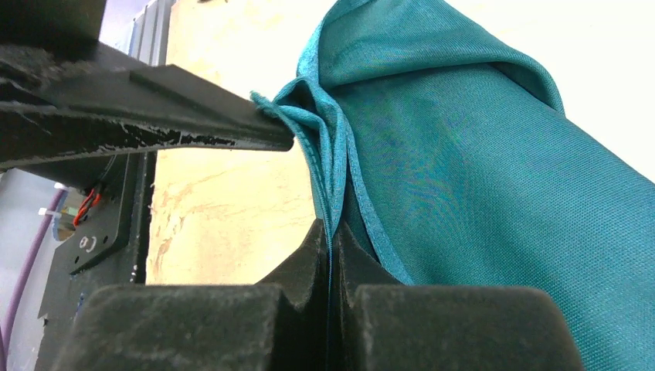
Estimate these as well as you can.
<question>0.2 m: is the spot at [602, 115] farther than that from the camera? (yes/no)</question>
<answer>No.</answer>
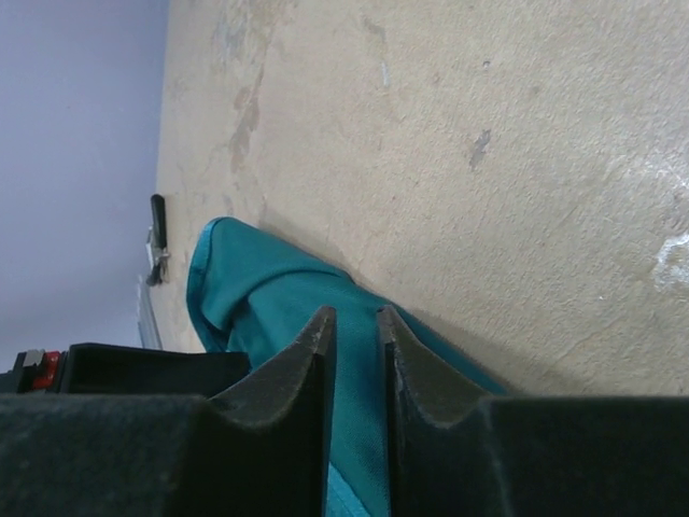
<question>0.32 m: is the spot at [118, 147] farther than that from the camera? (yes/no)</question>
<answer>Yes.</answer>
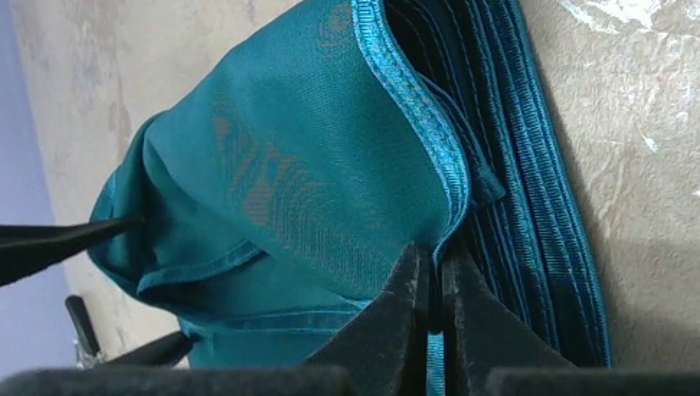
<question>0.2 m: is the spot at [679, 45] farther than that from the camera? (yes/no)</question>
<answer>No.</answer>
